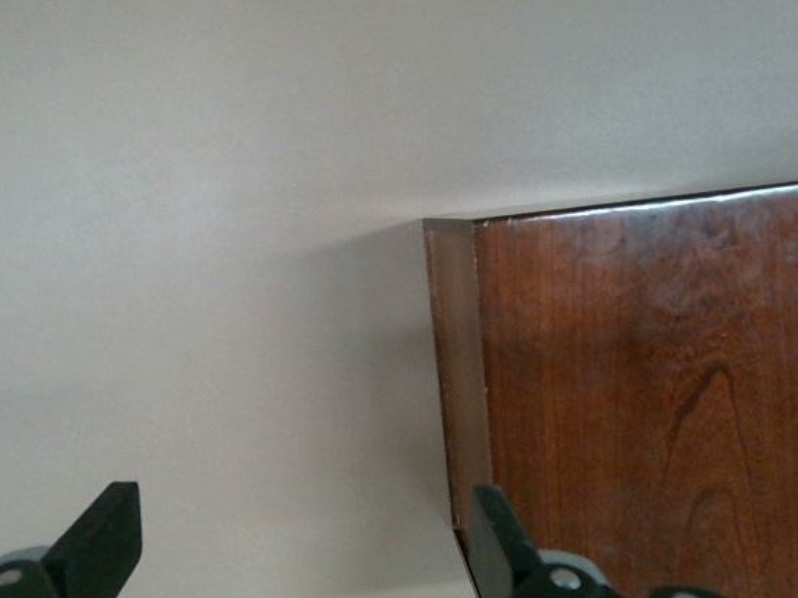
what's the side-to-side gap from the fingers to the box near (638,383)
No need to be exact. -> Something like 21 centimetres right.
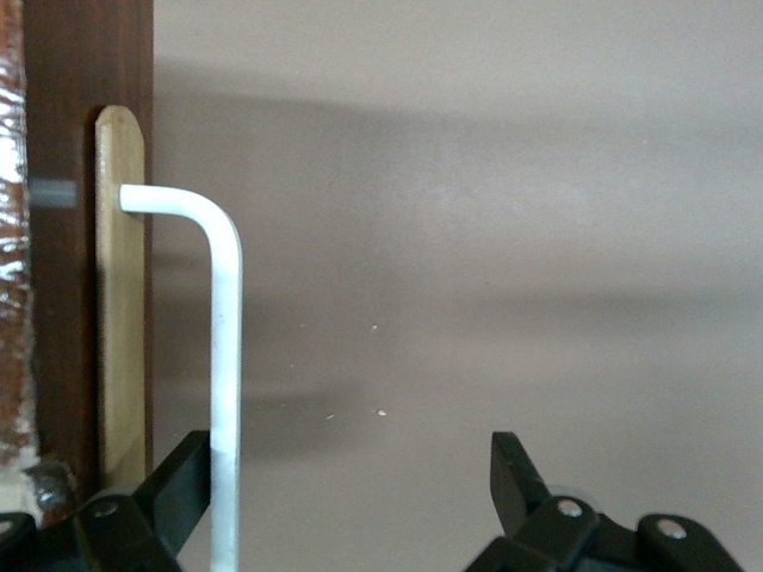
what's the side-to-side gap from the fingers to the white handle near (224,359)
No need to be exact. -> Something like 3 centimetres left.
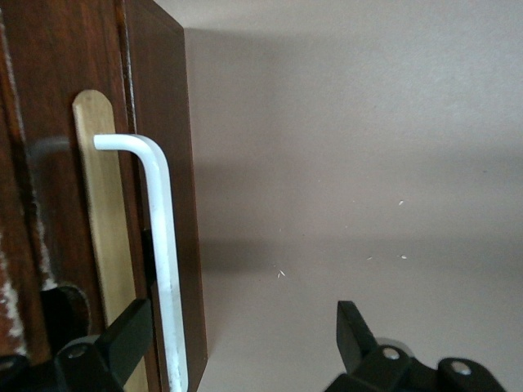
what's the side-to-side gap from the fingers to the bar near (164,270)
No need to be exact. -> Something like 4 centimetres left.
